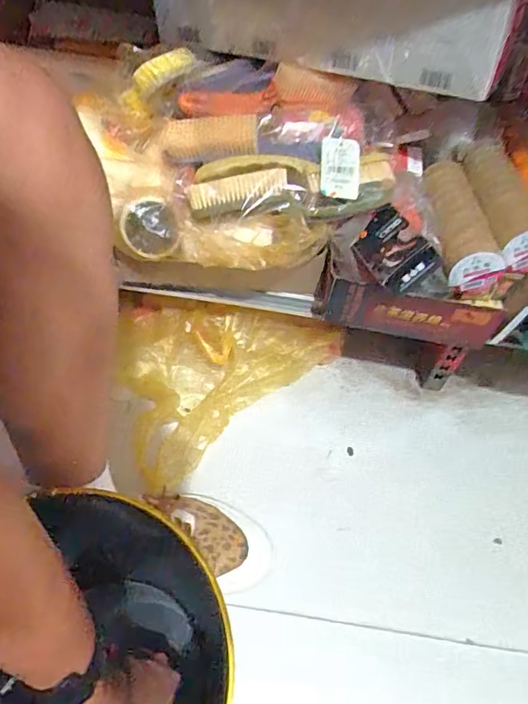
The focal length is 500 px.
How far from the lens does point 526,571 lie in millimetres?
621

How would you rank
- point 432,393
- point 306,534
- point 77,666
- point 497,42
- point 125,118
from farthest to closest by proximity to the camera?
point 432,393 → point 306,534 → point 125,118 → point 497,42 → point 77,666

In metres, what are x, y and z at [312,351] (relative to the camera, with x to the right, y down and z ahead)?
(0.068, 0.000, 0.705)

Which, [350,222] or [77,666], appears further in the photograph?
[350,222]

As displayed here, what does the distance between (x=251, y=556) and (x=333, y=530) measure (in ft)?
0.36

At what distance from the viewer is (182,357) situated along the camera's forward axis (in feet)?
2.37

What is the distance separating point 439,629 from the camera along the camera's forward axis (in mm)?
577

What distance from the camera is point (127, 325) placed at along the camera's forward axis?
0.73m

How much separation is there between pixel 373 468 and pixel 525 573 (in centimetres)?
21.8

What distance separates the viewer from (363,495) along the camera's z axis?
66.3 cm

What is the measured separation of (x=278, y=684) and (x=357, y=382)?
0.40 metres

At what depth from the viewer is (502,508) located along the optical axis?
2.169 ft

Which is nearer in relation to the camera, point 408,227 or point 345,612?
point 408,227

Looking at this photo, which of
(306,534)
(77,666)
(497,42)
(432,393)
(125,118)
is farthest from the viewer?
(432,393)

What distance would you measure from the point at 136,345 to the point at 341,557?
0.40m

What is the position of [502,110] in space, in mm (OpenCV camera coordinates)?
(283, -286, 595)

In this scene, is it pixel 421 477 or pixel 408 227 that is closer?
pixel 408 227

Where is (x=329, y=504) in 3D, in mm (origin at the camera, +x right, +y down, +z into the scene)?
(86, 198, 653)

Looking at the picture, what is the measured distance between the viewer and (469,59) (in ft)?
1.68

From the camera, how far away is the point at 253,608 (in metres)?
0.57

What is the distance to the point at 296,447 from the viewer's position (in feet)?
2.27

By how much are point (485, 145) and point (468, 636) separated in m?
0.59

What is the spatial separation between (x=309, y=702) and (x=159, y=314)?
50.3 centimetres
